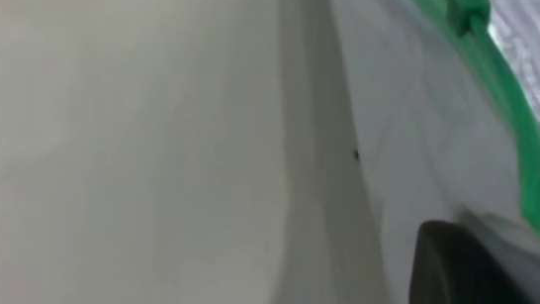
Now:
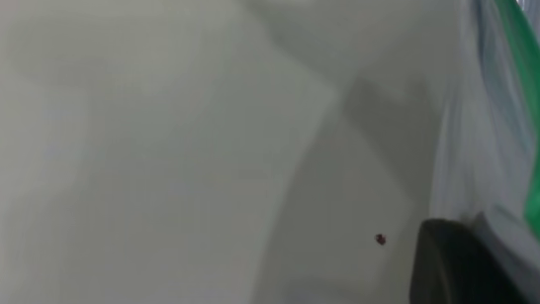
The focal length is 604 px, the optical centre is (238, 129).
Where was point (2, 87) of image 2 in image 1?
out of view
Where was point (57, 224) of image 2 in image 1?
[11, 210]
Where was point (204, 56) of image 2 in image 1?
[138, 3]
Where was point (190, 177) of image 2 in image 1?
[143, 136]
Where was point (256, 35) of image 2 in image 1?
out of view
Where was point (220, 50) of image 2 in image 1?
out of view
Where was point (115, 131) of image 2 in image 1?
[55, 101]
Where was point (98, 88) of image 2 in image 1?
[29, 58]
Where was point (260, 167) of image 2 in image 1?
[215, 112]
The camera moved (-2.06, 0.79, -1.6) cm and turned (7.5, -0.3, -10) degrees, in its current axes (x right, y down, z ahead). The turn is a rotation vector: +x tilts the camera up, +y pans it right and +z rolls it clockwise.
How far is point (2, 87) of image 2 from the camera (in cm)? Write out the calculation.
Match in image 1: out of view, so can't triangulate
Depth ≈ 28.2 cm
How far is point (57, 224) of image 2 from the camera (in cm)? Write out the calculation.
Match in image 1: (11, 210)
Lens distortion: small
Without the rotation = (11, 210) rotated by (-7.5, 0.3, 10) degrees = (-8, 250)
Shift in x = -8 − 57 = -65 px
Pixels from centre = -8 − 238 = -246 px
Depth = (focal length × move right − pixels from centre × move ahead) ÷ shift = (604 × (-2.06) − (-246) × (-1.6)) ÷ (-65) = (-1244.24 − 393.6) ÷ (-65) = -1637.84 ÷ (-65) = 25.2 cm
